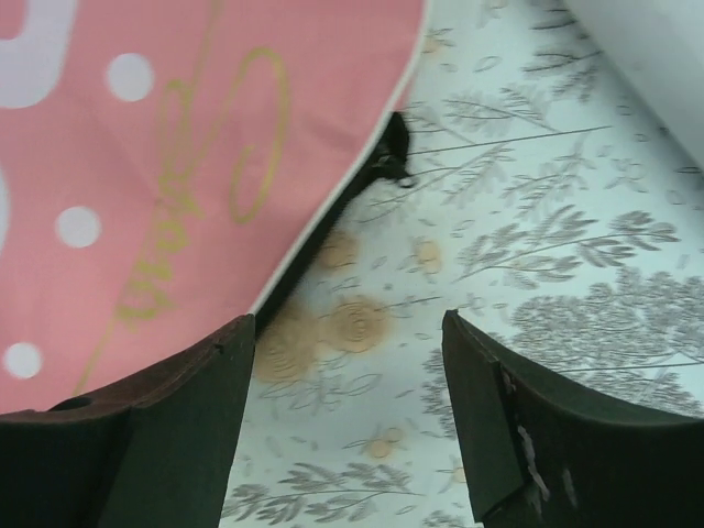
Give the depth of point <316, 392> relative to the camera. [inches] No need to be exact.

9 in

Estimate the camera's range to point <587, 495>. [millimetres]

61 mm

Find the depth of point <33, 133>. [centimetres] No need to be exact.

18 cm

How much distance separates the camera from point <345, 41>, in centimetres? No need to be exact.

17 cm

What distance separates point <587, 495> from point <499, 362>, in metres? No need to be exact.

0.04 m

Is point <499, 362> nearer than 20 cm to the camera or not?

yes

